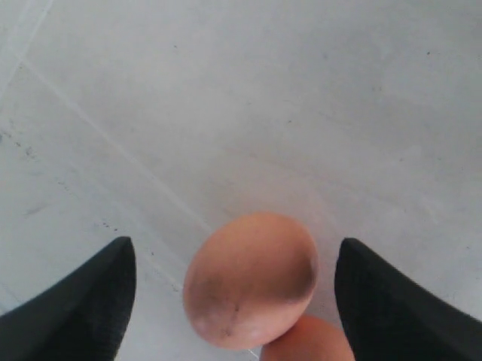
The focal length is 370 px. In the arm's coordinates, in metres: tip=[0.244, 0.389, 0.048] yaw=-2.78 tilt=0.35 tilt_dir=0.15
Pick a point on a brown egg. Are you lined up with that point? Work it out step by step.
Brown egg: pixel (249, 280)
Where the gripper would land: (239, 261)
Gap right in the picture ≈ 0.004 m
Gap up in the picture ≈ -0.004 m
Picture right, in the arm's axes = (cos(yaw), sin(yaw)) = (cos(-2.78), sin(-2.78)) = (-0.935, -0.354)
Picture up, in the arm's axes = (-sin(yaw), cos(yaw)) = (0.354, -0.935)
Move = gap right × picture right + gap up × picture up = 0.004 × (-0.935, -0.354) + (-0.004) × (0.354, -0.935) = (-0.005, 0.002) m
Target = tip + move = (0.244, 0.389) + (-0.005, 0.002) = (0.239, 0.391) m
Distance to move = √((-0.005)² + 0.002²) = 0.005 m
Lined up (within 0.02 m)? 0.005 < 0.02, so yes
